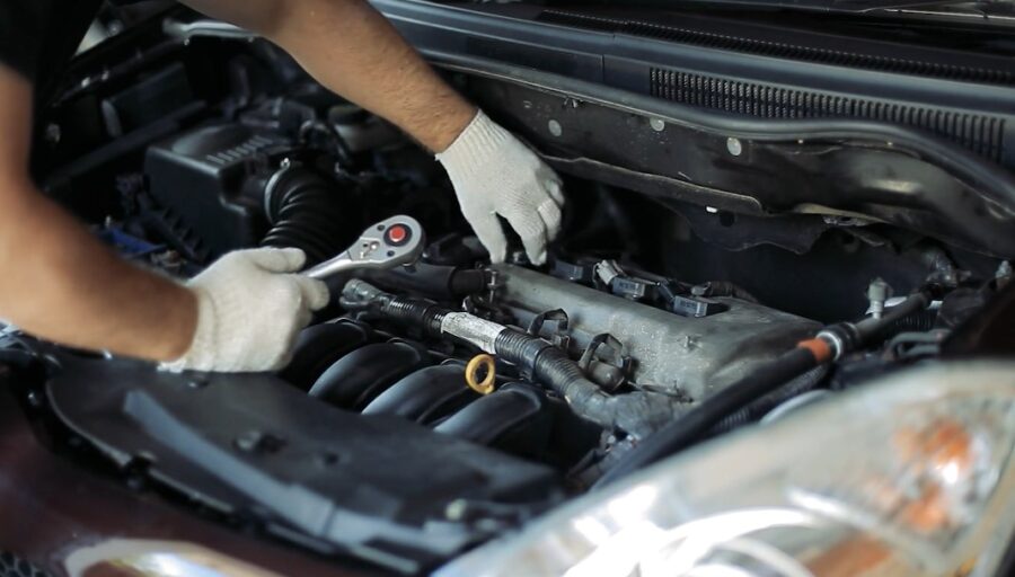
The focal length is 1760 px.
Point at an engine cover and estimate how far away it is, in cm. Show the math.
Pixel: (661, 333)
Endpoints: (499, 296), (790, 348)
Apparent span = sqrt((790 - 499)^2 + (348 - 296)^2) = 296 px
Actual span: about 31.5 cm
Depth = focal length * actual span / apparent span = 1760 * 31.5 / 296 = 187.3 cm
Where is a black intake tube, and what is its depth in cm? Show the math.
Pixel: (309, 214)
Endpoints: (267, 185), (350, 242)
Apparent span = sqrt((350 - 267)^2 + (242 - 185)^2) = 101 px
Actual span: about 12.4 cm
Depth = focal length * actual span / apparent span = 1760 * 12.4 / 101 = 216.1 cm
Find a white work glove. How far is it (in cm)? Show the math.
Pixel: (250, 311)
Endpoints: (174, 371), (306, 259)
Apparent span = sqrt((306 - 174)^2 + (371 - 259)^2) = 173 px
Actual span: about 17.0 cm
Depth = focal length * actual span / apparent span = 1760 * 17.0 / 173 = 172.9 cm
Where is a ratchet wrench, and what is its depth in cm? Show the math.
Pixel: (378, 248)
Endpoints: (307, 275), (422, 231)
Apparent span = sqrt((422 - 307)^2 + (275 - 231)^2) = 123 px
Actual span: about 13.4 cm
Depth = focal length * actual span / apparent span = 1760 * 13.4 / 123 = 191.7 cm
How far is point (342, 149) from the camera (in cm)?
228.5
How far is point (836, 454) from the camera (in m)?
1.448
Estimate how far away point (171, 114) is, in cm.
244.0
